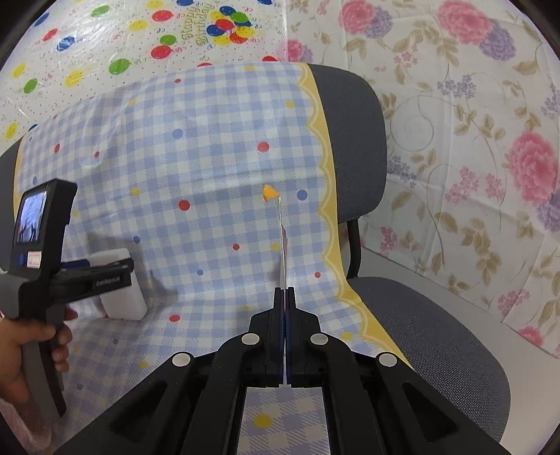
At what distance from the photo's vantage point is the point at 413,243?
0.388 metres

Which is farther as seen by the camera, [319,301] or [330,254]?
[330,254]

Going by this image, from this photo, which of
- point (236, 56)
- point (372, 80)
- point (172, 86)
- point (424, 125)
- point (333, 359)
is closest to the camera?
point (333, 359)

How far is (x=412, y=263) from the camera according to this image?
1.296 ft

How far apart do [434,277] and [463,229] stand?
0.119 metres

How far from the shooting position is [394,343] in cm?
19.2

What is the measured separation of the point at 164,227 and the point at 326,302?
0.240 meters

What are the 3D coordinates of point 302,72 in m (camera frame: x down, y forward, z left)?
(-0.242, 0.282, -0.034)

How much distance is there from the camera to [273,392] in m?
0.158

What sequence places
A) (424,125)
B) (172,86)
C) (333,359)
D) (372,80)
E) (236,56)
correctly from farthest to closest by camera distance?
1. (236,56)
2. (372,80)
3. (424,125)
4. (172,86)
5. (333,359)

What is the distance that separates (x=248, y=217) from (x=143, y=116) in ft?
0.701

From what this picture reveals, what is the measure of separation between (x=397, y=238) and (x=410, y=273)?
0.081m

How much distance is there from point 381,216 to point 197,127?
1.287 feet

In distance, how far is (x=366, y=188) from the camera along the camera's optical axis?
12.45 inches

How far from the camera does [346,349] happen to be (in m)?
0.067

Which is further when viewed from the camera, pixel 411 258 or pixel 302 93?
pixel 411 258

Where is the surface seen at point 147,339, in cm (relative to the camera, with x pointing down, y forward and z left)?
(13.0, 20.2, 15.8)

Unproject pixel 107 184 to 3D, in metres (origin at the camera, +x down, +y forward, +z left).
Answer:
(-0.063, 0.233, 0.237)

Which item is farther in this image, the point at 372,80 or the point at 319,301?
the point at 372,80

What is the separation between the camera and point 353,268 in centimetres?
36.4

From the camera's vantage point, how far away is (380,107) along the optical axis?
304mm

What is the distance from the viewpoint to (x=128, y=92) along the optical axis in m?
0.229

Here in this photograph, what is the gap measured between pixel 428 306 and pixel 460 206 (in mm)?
190
